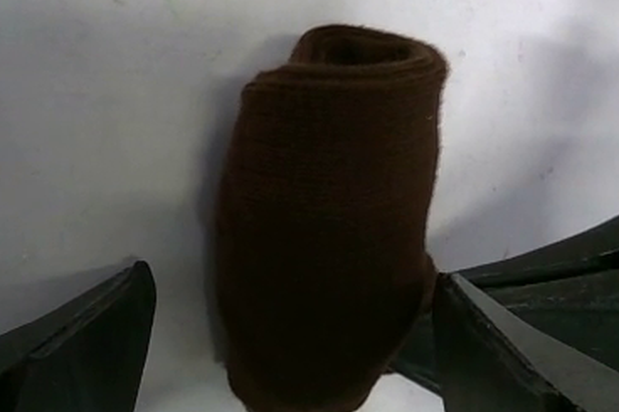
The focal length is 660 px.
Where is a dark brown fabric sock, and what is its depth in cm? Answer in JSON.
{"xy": [330, 163], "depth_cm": 13.0}
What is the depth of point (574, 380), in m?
0.085
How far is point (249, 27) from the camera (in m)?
0.161
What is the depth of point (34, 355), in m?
0.092
